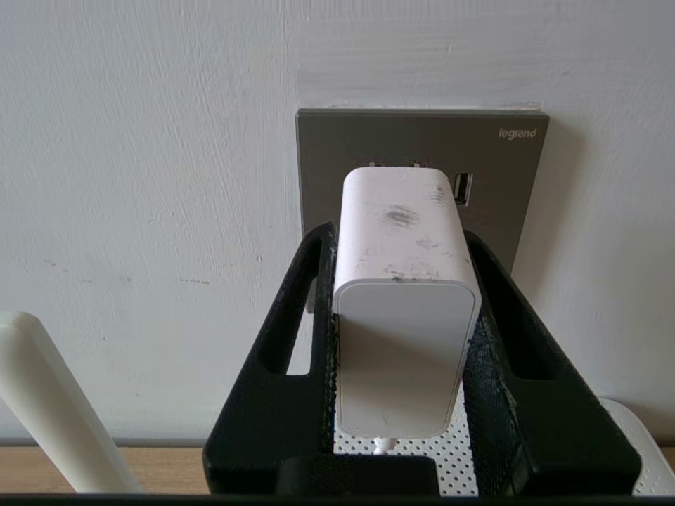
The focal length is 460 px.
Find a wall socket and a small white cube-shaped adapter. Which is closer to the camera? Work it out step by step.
Wall socket: pixel (479, 145), depth ≈ 15.7 cm
Small white cube-shaped adapter: pixel (407, 294), depth ≈ 9.1 cm
Depths: 9.1 < 15.7
Answer: small white cube-shaped adapter
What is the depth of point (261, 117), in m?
0.16
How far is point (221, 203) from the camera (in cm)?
17.6
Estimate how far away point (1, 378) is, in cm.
8.5
